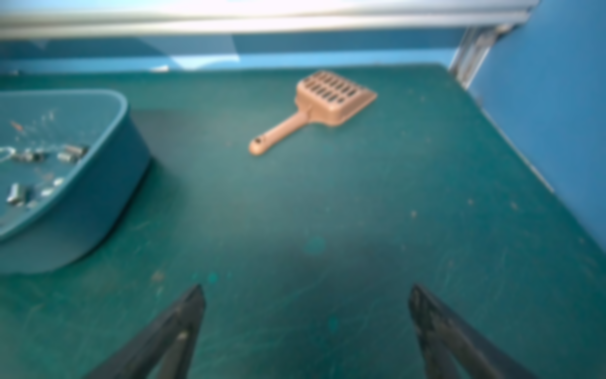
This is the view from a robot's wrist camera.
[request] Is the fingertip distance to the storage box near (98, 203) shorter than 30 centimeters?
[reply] Yes
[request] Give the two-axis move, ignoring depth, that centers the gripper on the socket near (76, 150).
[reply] Left by 28.7 centimeters, up by 0.5 centimeters
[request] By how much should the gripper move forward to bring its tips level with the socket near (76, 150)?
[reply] About 18.9 centimeters
